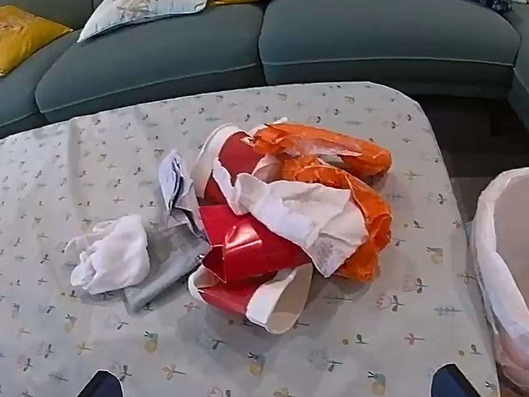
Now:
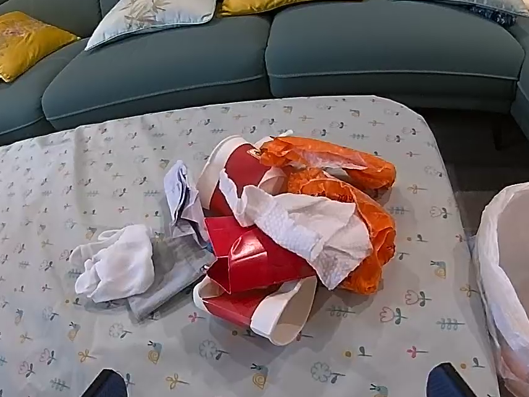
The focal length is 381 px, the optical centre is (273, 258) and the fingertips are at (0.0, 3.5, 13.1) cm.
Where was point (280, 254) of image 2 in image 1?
[275, 242]
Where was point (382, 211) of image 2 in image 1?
[378, 198]
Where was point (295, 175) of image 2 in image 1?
[289, 163]
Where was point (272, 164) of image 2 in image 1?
[266, 152]
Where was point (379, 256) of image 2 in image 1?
[375, 243]
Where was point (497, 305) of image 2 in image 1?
[495, 292]
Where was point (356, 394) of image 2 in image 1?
[354, 382]
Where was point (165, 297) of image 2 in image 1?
[161, 287]
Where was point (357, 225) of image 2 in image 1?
[352, 212]
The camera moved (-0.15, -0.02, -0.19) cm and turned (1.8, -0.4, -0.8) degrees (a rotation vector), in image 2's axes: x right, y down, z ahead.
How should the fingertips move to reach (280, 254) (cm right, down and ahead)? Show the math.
Same point in image 1: (275, 242)
Lens distortion: small
With the camera's turn undone = (275, 242) rotated by (-1.8, 0.4, 0.8) degrees = (278, 254)
Disparity in x = 278 − 280 = -2 px, too small to triangulate
Estimated depth ≈ 28.2 cm
Right of the camera = (x − centre x) × depth / focal length = (280 − 273) × 28.2 / 381 = 0.5 cm
Down from the camera = (y − centre y) × depth / focal length = (254 − 258) × 28.2 / 381 = -0.3 cm
From the fingertips = (right, down, depth) − fingertips = (0.5, -0.3, 28.2) − (0.0, 3.5, 13.1) = (0.5, -3.8, 15.1) cm
Between the fingers? no
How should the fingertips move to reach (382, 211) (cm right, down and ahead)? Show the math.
Same point in image 1: (378, 198)
Lens distortion: small
With the camera's turn undone = (378, 198) rotated by (-1.8, 0.4, 0.8) degrees = (381, 212)
Disparity in x = 381 − 382 = -1 px, too small to triangulate
Estimated depth ≈ 32.0 cm
Right of the camera ≈ 9.5 cm
Down from the camera ≈ -4.1 cm
From the fingertips = (right, down, depth) − fingertips = (9.5, -4.1, 32.0) − (0.0, 3.5, 13.1) = (9.5, -7.6, 18.9) cm
Between the fingers? no
